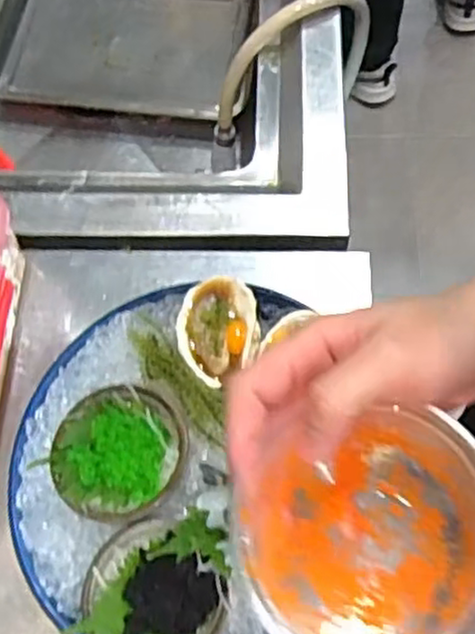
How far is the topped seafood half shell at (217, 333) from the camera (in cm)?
47.7
